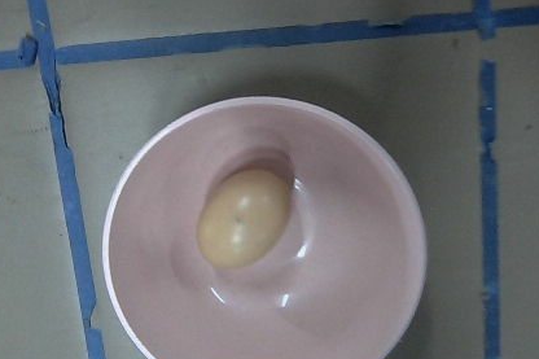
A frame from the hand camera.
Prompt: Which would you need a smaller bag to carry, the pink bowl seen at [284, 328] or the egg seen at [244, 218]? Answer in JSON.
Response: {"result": "the egg"}

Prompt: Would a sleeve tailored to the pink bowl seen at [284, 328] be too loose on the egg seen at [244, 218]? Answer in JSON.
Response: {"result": "yes"}

